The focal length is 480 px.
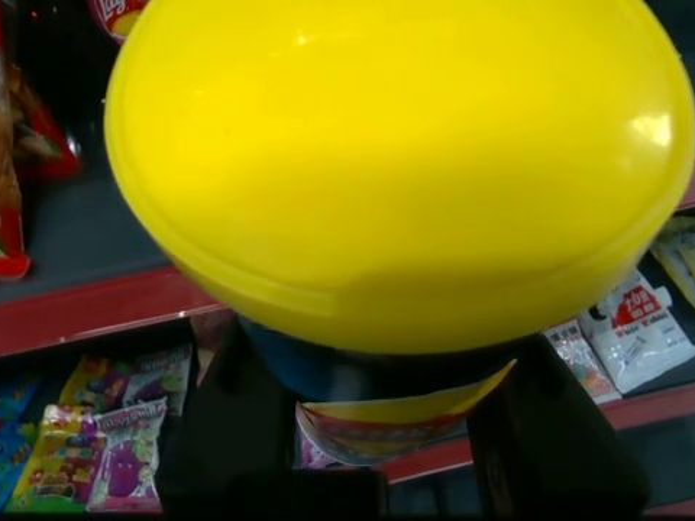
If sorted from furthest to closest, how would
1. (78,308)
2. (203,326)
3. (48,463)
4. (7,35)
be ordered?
(203,326) → (48,463) → (7,35) → (78,308)

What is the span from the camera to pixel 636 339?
662 mm

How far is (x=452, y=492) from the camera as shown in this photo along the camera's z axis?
0.89 metres

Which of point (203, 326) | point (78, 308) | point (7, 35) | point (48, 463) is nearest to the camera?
point (78, 308)

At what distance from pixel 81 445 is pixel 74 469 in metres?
0.04

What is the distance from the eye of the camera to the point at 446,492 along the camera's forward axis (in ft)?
2.92

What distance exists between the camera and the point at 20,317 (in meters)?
0.33

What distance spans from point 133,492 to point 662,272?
84.0cm

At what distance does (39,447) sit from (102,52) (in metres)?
0.55

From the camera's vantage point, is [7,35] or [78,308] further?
[7,35]

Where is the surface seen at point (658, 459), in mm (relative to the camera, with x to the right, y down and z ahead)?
(609, 391, 914)

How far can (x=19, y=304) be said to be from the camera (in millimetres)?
325

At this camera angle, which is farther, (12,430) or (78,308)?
(12,430)

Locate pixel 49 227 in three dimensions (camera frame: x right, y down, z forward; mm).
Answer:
(-248, -27, 381)

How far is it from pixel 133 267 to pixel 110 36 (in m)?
0.26

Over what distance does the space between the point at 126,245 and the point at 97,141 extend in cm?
19.3

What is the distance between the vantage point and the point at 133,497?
23.52 inches

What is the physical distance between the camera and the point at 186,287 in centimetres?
31.9

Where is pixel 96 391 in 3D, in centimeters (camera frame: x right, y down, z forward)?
(-39.6, 20.7, 72.0)

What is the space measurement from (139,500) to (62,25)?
56.6 cm

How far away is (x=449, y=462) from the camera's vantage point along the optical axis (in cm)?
63.0

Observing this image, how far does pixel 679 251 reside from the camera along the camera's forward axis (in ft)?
2.44

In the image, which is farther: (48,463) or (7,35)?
(48,463)
